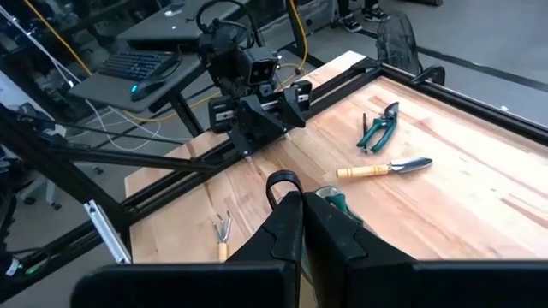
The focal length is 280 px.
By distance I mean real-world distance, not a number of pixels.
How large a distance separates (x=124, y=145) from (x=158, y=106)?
185.2 centimetres

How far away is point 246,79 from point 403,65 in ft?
4.996

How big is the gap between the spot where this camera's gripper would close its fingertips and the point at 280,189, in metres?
0.465

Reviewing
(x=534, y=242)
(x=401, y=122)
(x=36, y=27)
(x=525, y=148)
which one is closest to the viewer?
(x=534, y=242)

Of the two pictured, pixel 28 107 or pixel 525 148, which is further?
pixel 28 107

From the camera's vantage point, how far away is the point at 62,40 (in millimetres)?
2751

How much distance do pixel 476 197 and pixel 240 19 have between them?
1054 millimetres

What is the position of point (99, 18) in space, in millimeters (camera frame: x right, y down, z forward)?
(-1893, -1432, 2874)

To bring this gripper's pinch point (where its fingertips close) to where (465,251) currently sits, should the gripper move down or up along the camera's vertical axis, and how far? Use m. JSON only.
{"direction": "down", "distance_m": 0.118}

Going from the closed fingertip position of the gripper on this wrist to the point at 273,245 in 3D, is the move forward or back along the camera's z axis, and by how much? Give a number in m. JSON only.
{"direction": "back", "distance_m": 0.045}

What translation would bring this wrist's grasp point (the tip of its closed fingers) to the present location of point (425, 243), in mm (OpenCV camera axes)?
(205, 114, 303)

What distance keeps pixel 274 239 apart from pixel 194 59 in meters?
1.103

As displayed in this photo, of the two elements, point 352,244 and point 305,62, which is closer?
point 352,244

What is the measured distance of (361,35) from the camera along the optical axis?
108.49 inches

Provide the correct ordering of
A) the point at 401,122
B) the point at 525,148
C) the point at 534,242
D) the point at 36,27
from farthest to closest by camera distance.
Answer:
the point at 36,27
the point at 401,122
the point at 525,148
the point at 534,242

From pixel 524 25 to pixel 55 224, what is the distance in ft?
12.649

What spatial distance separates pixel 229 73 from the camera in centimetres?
48.0

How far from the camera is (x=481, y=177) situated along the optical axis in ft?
1.502

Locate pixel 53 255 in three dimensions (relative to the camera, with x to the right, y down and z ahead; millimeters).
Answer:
(-505, 224, 611)

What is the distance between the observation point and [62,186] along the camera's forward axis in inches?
19.92

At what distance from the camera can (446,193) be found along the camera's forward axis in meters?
0.456

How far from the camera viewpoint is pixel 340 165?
1.857 ft

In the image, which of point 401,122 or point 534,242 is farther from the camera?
point 401,122

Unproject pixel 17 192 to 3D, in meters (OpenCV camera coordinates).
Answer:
(-2.420, 0.349, 2.528)

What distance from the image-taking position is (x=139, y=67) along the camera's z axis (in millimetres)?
1079

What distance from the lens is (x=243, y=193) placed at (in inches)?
23.19

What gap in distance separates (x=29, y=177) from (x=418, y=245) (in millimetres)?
3333
